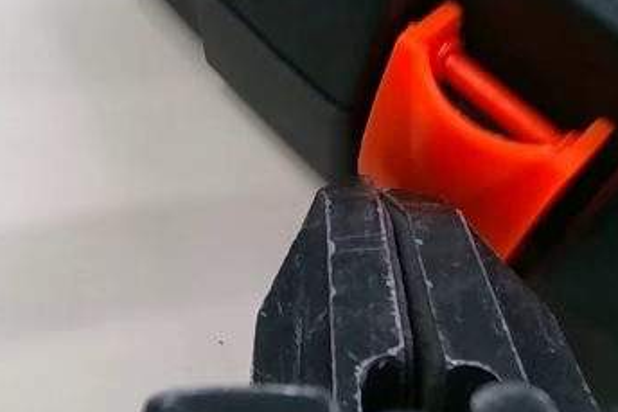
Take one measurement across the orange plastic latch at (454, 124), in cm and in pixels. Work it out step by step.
Actual size ≈ 2.7 cm
Opposite edges: (385, 71), (555, 201)
Size in the image = √((555 - 385)² + (201 - 71)²) = 214 px
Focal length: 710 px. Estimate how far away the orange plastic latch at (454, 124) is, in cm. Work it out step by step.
Depth = focal length × actual size / size in the image = 710 × 2.7 / 214 = 9.0 cm
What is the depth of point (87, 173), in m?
0.13
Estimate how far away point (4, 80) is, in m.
0.14
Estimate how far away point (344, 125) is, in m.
0.11
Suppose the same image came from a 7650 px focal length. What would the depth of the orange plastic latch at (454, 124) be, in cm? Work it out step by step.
Depth = focal length × actual size / size in the image = 7650 × 2.7 / 214 = 96.5 cm
